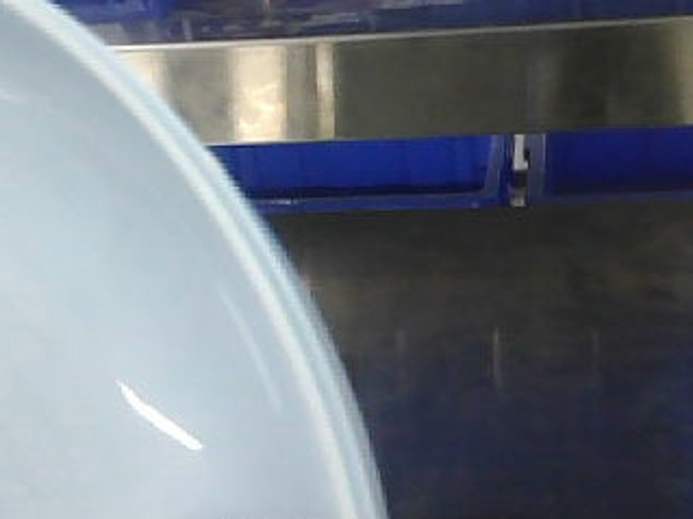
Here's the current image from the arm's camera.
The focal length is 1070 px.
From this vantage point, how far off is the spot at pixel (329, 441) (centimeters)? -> It's 10.5 cm away.
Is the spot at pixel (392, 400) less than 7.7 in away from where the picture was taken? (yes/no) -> no
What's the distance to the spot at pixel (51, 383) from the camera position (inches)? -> Estimated at 5.8 in.
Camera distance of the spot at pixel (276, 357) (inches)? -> I'd estimate 5.0 in.
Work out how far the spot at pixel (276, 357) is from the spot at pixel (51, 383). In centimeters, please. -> Best guess: 3.8 cm.
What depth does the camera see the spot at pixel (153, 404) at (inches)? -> The spot at pixel (153, 404) sits about 5.6 in away.
